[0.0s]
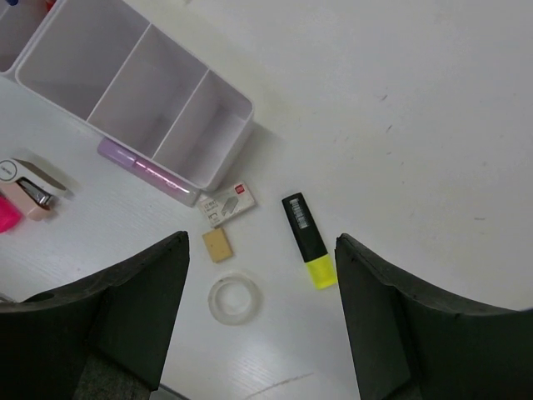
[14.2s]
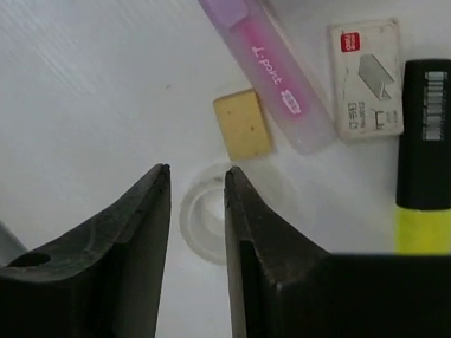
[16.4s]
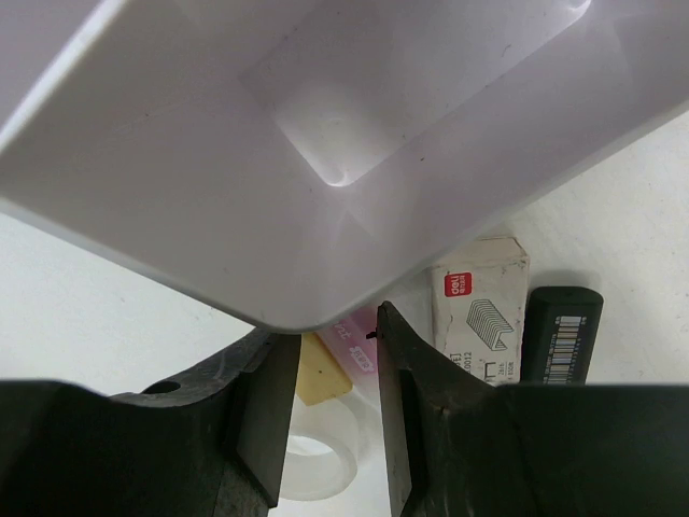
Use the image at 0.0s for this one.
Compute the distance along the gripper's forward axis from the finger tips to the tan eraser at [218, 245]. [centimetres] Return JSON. {"estimate_cm": 10.3}
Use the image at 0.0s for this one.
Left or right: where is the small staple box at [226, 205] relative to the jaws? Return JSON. {"estimate": "left"}
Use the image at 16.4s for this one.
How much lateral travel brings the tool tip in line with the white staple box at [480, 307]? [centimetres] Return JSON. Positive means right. {"right_cm": 4.7}
